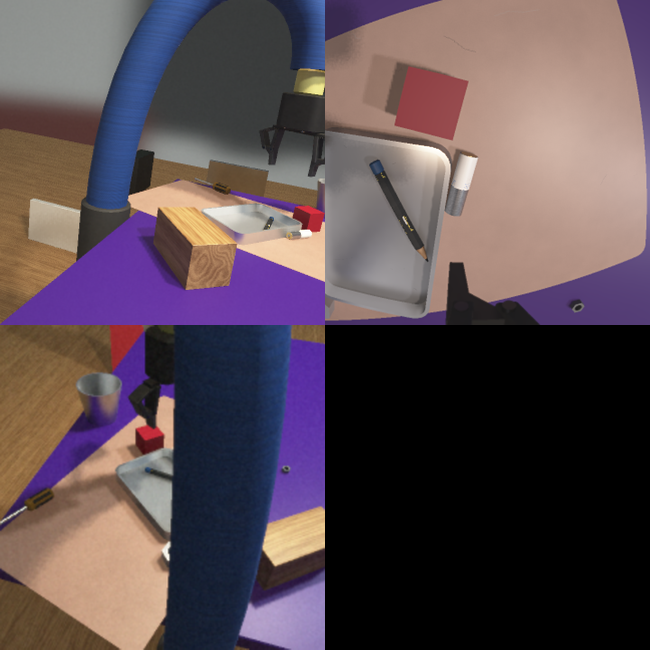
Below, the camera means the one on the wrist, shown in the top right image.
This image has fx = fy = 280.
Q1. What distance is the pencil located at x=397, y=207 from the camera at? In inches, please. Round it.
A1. 8 in.

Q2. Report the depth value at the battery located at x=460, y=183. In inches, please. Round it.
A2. 8 in.

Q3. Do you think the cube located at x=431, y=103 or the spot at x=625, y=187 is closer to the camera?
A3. The cube located at x=431, y=103.

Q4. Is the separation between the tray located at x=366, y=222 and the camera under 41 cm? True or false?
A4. True.

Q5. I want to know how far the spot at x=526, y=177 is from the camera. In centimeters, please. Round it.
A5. 23 cm.

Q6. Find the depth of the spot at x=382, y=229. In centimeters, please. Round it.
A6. 23 cm.

